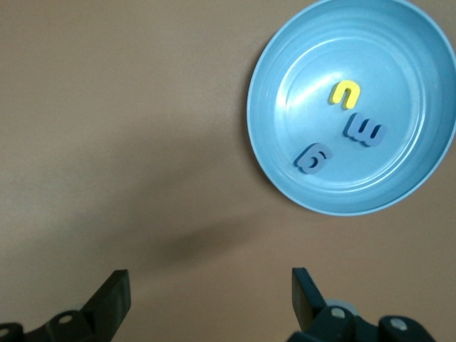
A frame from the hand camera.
What's the distance from the claw tips to the blue plate near 345,153? [m] Just the number. 0.187
